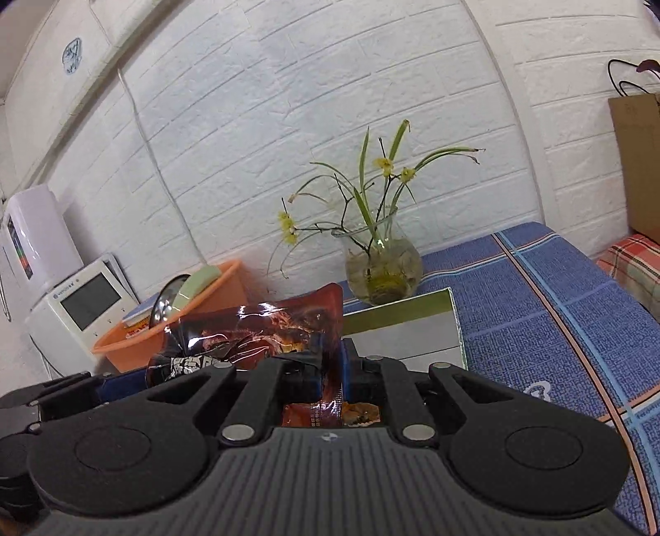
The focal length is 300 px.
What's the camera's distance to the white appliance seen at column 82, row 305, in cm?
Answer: 57.2 centimetres
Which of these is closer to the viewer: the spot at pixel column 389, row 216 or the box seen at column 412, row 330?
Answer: The box seen at column 412, row 330
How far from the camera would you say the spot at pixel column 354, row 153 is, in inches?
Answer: 18.9 inches
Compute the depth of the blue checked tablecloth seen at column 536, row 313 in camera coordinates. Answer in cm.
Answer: 26.6 centimetres
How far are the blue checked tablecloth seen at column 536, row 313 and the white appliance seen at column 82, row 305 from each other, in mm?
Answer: 884 millimetres
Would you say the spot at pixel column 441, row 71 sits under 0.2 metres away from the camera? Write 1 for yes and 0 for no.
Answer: 0
